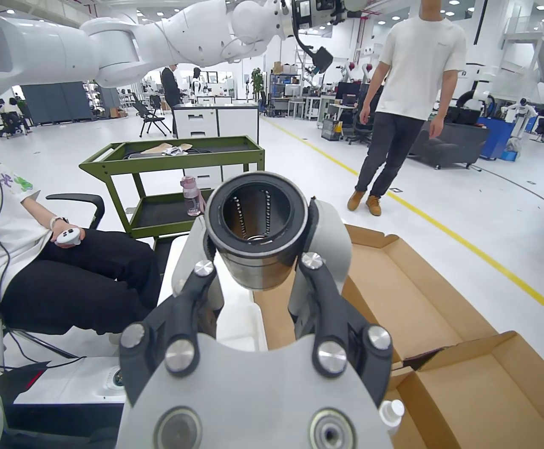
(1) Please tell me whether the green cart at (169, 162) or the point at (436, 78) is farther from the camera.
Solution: point at (436, 78)
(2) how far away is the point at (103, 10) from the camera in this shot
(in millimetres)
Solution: 4284
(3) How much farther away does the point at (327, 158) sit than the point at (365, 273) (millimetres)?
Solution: 2645
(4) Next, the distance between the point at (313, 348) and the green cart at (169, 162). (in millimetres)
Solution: 865
